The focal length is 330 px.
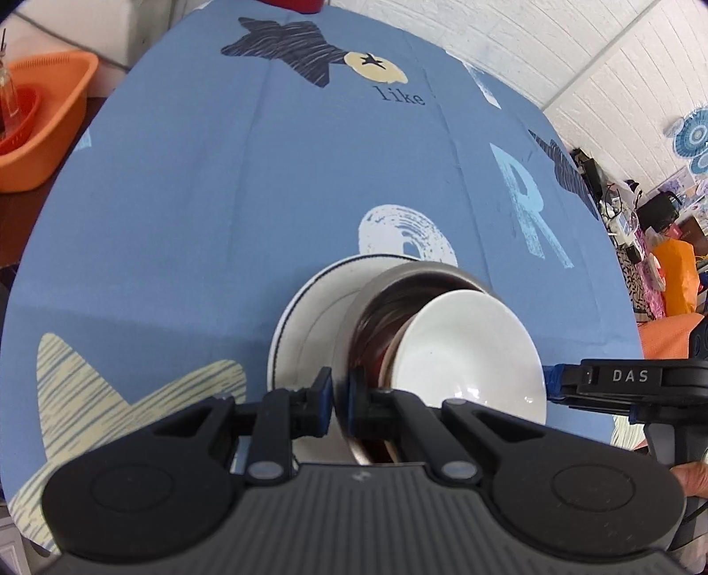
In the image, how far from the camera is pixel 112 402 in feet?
0.483

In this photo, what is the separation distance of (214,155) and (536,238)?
397mm

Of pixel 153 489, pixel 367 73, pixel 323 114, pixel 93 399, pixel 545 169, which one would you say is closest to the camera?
pixel 153 489

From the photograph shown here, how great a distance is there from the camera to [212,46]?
0.297 metres

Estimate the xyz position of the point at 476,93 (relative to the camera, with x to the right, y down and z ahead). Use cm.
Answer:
(22.4, -40.6, 54.8)

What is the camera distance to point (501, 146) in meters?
0.473

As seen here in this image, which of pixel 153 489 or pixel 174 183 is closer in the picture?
pixel 153 489

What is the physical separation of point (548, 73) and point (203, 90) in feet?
2.820

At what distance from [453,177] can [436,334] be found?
26.3cm

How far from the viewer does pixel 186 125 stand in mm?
239

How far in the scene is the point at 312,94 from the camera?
0.325 m

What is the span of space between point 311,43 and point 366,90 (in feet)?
0.438

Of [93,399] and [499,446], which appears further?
[93,399]

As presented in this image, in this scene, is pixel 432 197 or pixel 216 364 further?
pixel 432 197

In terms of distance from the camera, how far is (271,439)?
0.231ft

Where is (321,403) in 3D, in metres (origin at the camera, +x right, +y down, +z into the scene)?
(-0.014, 0.036, 0.105)

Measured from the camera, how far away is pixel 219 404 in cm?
8.9

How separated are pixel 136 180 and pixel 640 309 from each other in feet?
3.787

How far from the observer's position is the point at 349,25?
18.40 inches

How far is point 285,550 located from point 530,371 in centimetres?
17.1

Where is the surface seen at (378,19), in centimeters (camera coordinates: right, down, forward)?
(2.9, -60.9, 54.2)

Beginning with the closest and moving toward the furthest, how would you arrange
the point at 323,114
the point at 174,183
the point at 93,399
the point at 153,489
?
the point at 153,489
the point at 93,399
the point at 174,183
the point at 323,114

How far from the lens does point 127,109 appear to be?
21.7 centimetres
